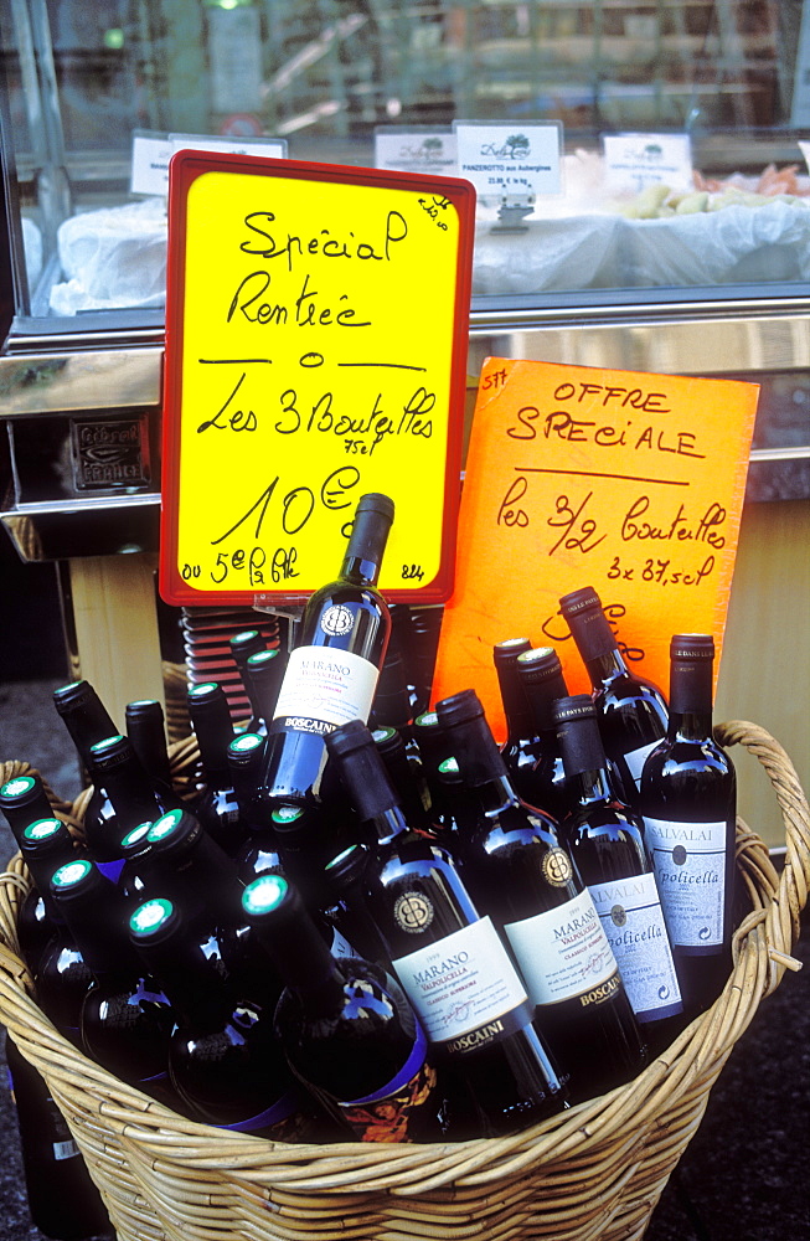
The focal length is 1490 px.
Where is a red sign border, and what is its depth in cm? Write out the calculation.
Location: (173, 359)
Opposite edges: (280, 604), (321, 165)
Span in the image = sqrt((321 - 280)**2 + (604 - 165)**2) = 441 px
Physical span ~ 29.7 cm
Distance = focal length * physical span / span in the image = 1490 * 29.7 / 441 = 100.3 cm
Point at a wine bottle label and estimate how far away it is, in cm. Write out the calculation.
Location: (639, 943)
Opposite edges: (619, 879), (661, 1016)
Span in the image = sqrt((661 - 619)**2 + (1016 - 879)**2) = 143 px
Physical span ~ 8.7 cm
Distance = focal length * physical span / span in the image = 1490 * 8.7 / 143 = 90.7 cm
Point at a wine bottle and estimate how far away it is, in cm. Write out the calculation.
Location: (545, 913)
Opposite edges: (452, 698), (615, 1085)
Span in the image = sqrt((615 - 452)**2 + (1085 - 698)**2) = 420 px
Physical span ~ 24.3 cm
Distance = focal length * physical span / span in the image = 1490 * 24.3 / 420 = 86.2 cm
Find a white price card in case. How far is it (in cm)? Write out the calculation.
Location: (510, 158)
Opposite edges: (458, 149), (560, 166)
Span in the image = sqrt((560 - 458)**2 + (166 - 149)**2) = 103 px
Physical span ~ 10.8 cm
Distance = focal length * physical span / span in the image = 1490 * 10.8 / 103 = 156.2 cm
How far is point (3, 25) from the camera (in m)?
1.681
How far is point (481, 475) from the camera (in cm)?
107.8
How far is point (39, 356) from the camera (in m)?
1.130
